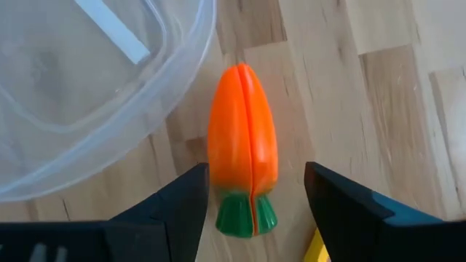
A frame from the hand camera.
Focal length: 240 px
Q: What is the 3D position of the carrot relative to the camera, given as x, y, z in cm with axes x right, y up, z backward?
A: 0.4, -0.6, -11.3
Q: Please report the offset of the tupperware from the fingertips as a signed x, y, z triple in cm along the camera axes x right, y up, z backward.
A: -10.4, 4.2, -3.7
